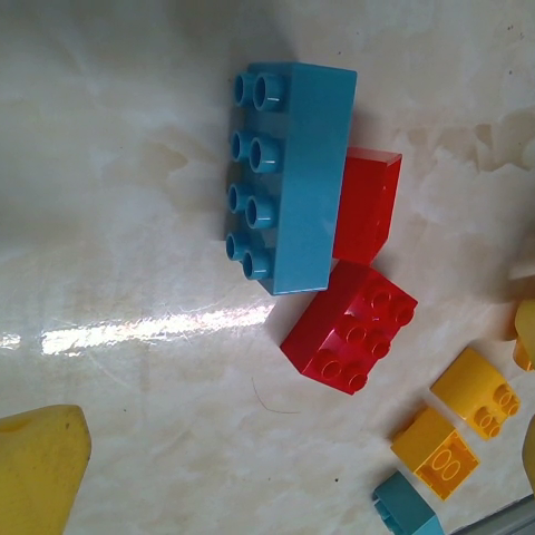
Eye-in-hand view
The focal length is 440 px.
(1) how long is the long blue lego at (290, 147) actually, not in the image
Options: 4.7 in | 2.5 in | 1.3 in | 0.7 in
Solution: 2.5 in
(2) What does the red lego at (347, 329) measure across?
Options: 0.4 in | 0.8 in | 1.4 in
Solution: 1.4 in
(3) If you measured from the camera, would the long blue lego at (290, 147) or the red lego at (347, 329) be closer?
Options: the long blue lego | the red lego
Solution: the long blue lego
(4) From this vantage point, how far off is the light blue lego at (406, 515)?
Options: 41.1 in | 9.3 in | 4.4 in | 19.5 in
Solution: 9.3 in
